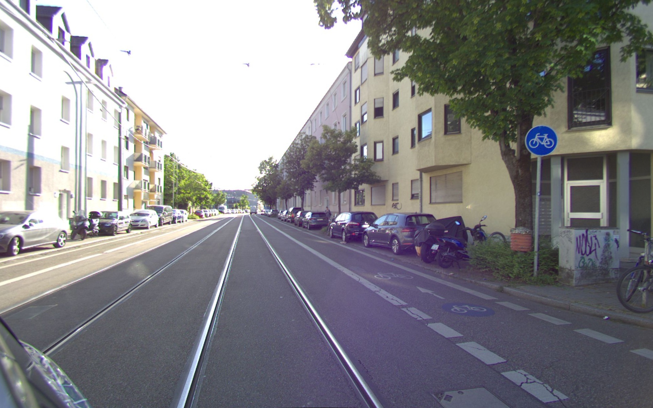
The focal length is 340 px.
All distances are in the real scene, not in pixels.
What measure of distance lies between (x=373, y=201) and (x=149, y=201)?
3145 centimetres

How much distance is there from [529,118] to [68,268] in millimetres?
11913

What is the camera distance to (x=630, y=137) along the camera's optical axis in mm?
8694

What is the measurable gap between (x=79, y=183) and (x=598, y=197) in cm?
2837

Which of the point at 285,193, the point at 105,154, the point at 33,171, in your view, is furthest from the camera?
the point at 285,193

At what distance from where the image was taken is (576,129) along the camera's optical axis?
9276 mm

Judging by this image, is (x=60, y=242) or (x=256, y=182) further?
(x=256, y=182)

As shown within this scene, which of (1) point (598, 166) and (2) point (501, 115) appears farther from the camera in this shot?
(1) point (598, 166)

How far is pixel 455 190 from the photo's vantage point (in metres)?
14.5

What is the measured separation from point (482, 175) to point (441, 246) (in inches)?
211

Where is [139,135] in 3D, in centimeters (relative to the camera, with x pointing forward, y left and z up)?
(3509, 1877, 677)

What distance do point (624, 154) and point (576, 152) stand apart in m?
1.05

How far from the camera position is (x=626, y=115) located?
874 cm

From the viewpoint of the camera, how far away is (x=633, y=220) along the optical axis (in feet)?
29.5

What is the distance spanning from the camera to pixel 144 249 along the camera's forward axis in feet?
44.7

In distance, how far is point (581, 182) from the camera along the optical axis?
1118cm

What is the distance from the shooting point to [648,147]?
871 centimetres

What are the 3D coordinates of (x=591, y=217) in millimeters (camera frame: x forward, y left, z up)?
(10957, -8733, -472)

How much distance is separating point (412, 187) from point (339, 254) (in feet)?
25.6

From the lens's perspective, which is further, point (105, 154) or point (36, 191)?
point (105, 154)

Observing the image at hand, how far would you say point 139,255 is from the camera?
1167 centimetres

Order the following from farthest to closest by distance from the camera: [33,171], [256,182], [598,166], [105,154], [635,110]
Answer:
1. [256,182]
2. [105,154]
3. [33,171]
4. [598,166]
5. [635,110]

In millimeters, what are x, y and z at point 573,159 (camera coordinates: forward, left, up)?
(11251, -8375, 1389)
